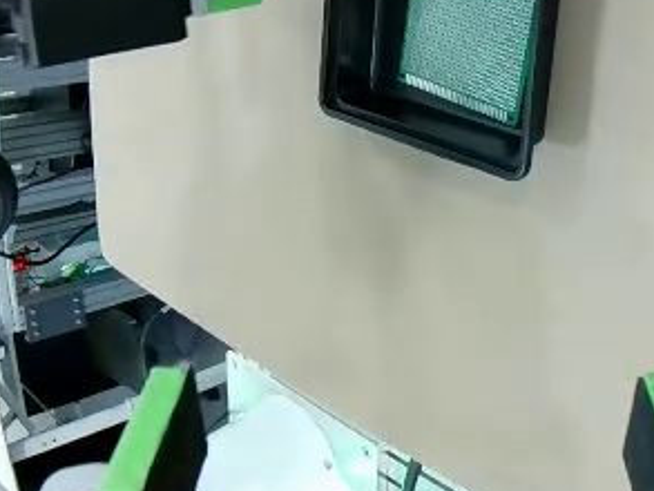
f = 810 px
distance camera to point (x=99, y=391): 273 centimeters
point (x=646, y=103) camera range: 31 centimeters
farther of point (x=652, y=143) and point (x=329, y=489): point (x=329, y=489)
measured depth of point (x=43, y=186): 166 centimeters
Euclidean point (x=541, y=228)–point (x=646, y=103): 8 centimeters
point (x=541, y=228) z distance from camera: 37 centimeters
